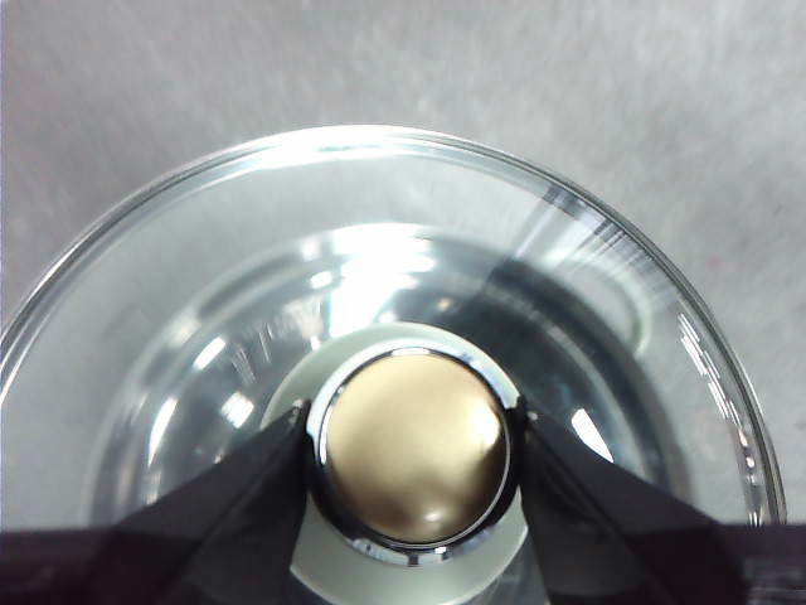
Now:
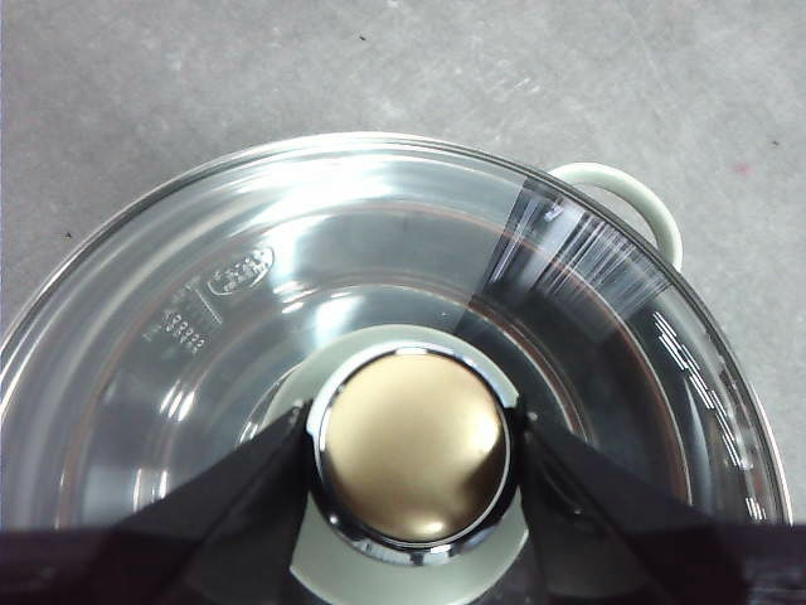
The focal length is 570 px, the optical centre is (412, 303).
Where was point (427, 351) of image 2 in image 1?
moved
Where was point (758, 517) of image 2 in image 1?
hidden
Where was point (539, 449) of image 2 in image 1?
on the gripper
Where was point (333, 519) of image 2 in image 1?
moved
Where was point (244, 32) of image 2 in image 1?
[297, 116]
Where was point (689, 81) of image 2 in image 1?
[672, 185]
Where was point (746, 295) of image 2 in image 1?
hidden
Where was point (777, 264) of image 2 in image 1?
[743, 347]
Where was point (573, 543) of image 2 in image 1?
on the gripper
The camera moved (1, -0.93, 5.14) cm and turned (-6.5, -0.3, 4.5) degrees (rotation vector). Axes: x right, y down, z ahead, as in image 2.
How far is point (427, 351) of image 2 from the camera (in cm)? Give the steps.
Same point in image 1: it moved, so can't triangulate
Depth by eye ≈ 11.8 cm
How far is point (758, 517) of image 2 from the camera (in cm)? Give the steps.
Same point in image 1: hidden, so can't triangulate
Depth by eye ≈ 18.6 cm
